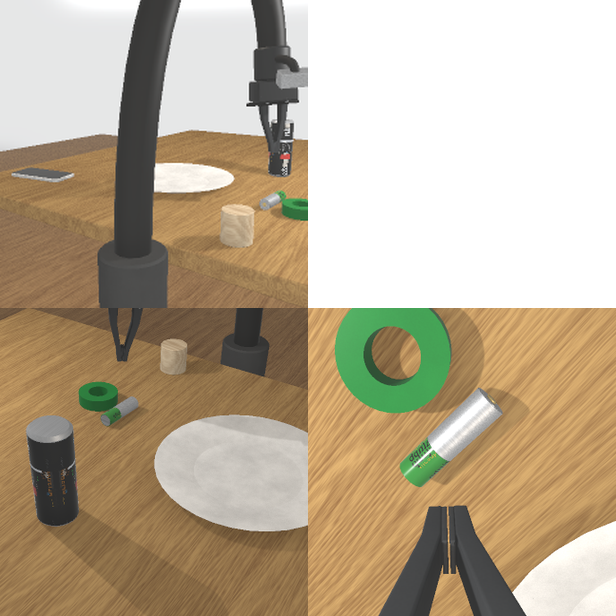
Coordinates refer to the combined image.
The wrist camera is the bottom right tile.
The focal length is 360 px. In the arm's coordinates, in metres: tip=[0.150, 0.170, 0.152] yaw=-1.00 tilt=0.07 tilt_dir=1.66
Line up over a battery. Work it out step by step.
Battery: at (450, 438)
Where the gripper would land: (454, 445)
Gap right in the image: about -0.002 m
Gap up in the image: about 0.005 m
Image right, in the arm's axes = (cos(yaw), sin(yaw)) = (cos(-1.00), sin(-1.00)) = (0.540, -0.841)
Image up, in the arm's axes = (-sin(yaw), cos(yaw)) = (0.841, 0.540)
Move = gap right * image right + gap up * image up = -0.002 * (0.540, -0.841) + 0.005 * (0.841, 0.540) = (0.003, 0.004) m
Goal = tip + move = (0.150, 0.170) + (0.003, 0.004) = (0.153, 0.174) m
Distance to move = sqrt(0.003^2 + 0.004^2) = 0.005 m
Lined up to begin with (within 0.02 m)? 0.005 < 0.02, so yes
